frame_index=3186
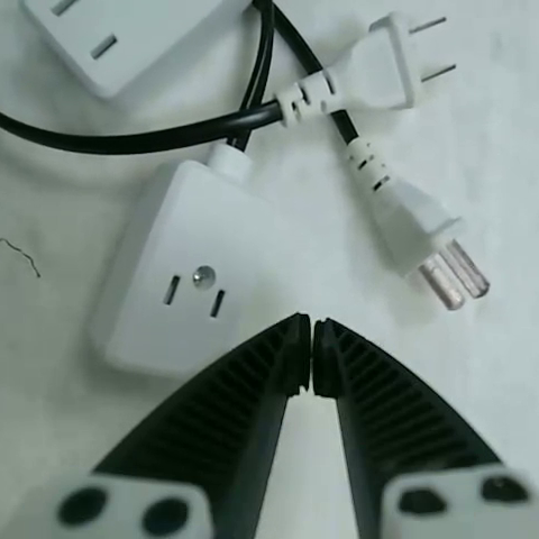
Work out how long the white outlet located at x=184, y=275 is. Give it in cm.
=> approximately 5.5 centimetres
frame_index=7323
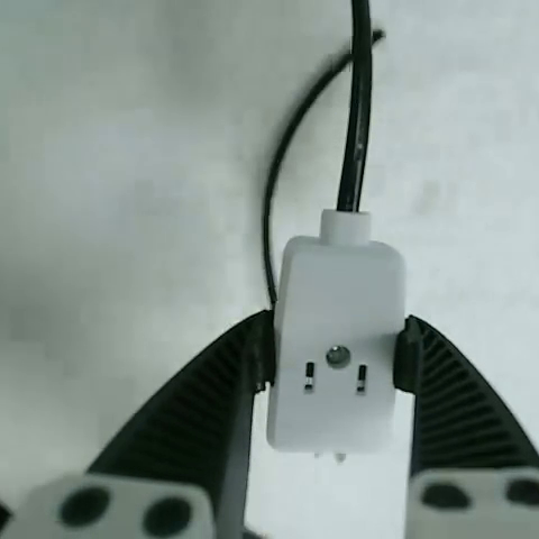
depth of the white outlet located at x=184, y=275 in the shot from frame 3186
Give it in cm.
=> approximately 11.3 centimetres
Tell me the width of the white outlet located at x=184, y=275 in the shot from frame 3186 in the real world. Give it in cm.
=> approximately 3.3 centimetres
